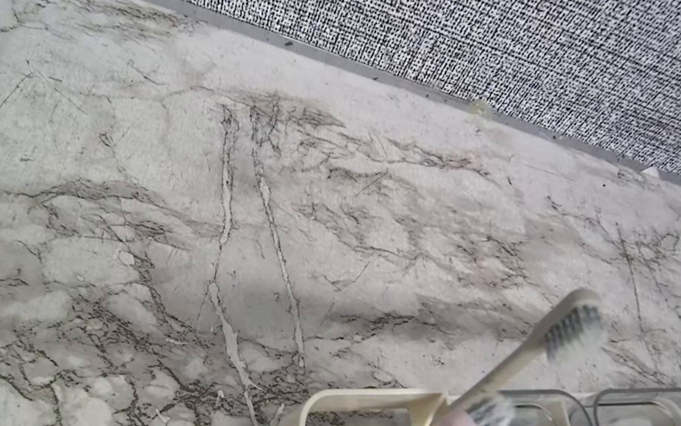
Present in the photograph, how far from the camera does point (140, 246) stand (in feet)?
1.032

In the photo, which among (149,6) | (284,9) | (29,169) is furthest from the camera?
(284,9)

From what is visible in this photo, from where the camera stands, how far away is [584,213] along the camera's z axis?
50.9 cm

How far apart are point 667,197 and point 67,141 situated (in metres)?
0.559

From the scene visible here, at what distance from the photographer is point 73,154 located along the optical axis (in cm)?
33.1

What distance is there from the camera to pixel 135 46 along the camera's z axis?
0.406 meters

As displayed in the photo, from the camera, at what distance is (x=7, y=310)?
0.257m

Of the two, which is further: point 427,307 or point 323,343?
point 427,307

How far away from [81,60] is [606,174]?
0.491m

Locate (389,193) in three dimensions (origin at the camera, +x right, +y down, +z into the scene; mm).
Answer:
(36, -11, 429)

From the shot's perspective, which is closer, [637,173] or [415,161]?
[415,161]

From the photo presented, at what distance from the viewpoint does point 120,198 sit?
0.327m

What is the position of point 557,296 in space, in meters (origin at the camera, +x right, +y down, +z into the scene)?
(0.171, 0.068, 0.440)

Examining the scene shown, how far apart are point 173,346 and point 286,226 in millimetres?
123

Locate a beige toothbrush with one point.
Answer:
[513,370]

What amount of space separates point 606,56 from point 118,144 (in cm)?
44.8

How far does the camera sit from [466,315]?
0.394 m

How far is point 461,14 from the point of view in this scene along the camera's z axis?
51.0 centimetres
